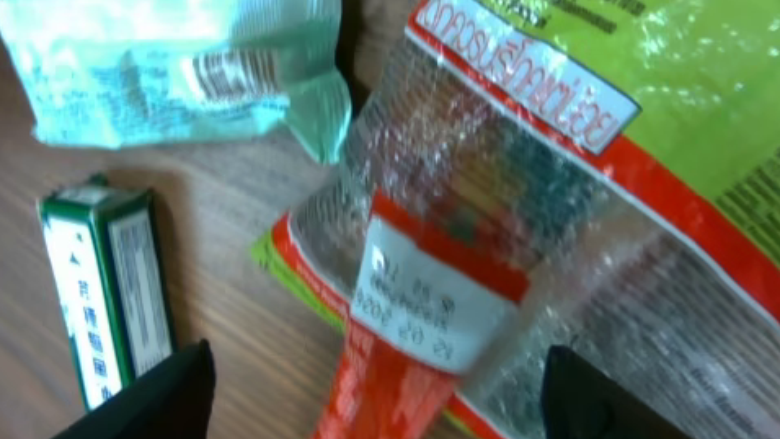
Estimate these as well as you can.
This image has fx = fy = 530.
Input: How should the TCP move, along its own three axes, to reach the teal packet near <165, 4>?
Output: 2.1 in left, 2.2 in up, 2.5 in forward
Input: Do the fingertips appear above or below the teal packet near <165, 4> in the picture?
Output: below
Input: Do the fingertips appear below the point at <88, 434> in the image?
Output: no
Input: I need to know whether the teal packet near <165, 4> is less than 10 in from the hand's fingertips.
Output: yes
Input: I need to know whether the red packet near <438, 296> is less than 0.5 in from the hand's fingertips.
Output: no
